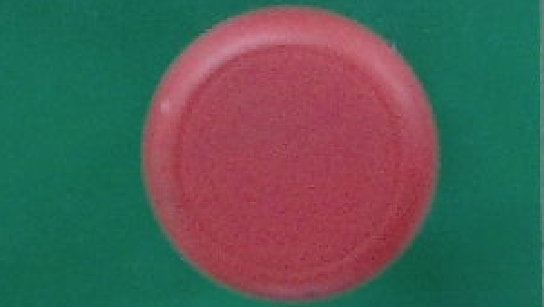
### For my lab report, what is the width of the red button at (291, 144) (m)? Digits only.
0.058

